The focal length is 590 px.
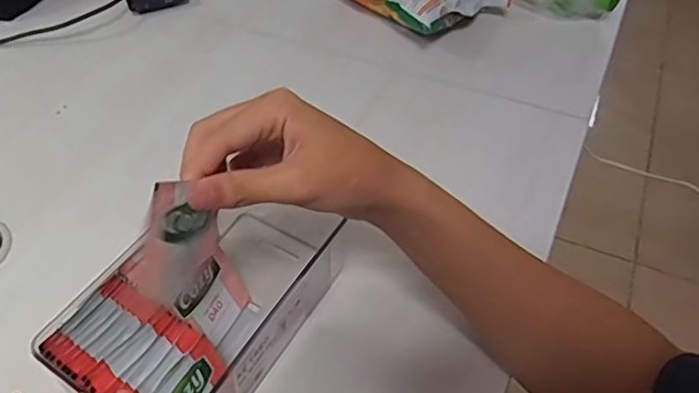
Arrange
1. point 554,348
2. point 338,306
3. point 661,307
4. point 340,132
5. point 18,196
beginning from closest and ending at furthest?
point 340,132 < point 554,348 < point 338,306 < point 18,196 < point 661,307

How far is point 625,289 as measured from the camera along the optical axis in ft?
4.502

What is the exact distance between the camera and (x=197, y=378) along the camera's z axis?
1.181 feet

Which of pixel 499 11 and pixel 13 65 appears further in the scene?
pixel 499 11

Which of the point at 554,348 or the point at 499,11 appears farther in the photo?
the point at 499,11

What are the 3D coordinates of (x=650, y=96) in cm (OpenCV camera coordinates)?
(76.3, -26.0, 162.5)

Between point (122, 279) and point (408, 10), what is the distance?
43.7cm

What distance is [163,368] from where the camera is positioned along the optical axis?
13.85 inches

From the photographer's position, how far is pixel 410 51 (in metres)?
0.685

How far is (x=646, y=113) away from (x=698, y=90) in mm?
141

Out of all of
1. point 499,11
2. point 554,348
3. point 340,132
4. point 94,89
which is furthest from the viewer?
point 499,11

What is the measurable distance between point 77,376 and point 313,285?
0.176m

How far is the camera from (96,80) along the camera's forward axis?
63.5 centimetres

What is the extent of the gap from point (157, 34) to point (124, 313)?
429mm

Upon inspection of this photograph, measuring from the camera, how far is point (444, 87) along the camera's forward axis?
66.1 cm

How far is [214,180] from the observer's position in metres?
0.320

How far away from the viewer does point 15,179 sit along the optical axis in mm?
533

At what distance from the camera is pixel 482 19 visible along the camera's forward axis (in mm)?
717

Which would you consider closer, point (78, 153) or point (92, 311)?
point (92, 311)

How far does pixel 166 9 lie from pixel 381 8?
0.878 ft

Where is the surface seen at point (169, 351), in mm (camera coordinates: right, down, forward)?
(-112, 96, 358)

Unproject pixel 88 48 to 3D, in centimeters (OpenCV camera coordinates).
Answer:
(-31.1, -17.8, 66.8)

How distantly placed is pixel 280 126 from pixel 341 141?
3.6 cm
